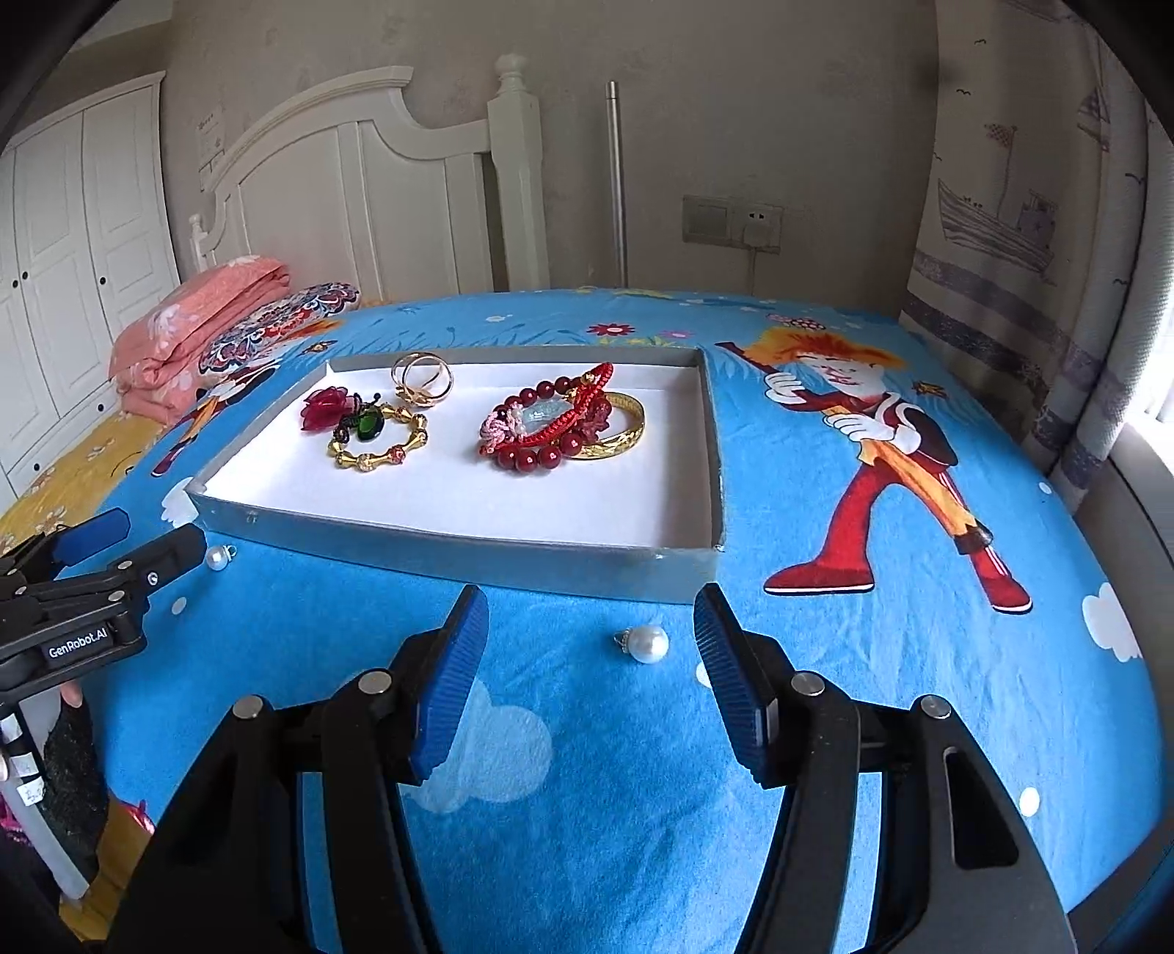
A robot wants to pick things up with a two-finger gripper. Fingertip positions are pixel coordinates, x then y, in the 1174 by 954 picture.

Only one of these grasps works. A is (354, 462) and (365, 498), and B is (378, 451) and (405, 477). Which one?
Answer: B

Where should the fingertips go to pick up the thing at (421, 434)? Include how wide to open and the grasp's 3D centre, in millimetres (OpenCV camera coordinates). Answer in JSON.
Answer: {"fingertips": [[340, 493], [453, 430]], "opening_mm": 79, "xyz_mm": [-112, -14, 246]}

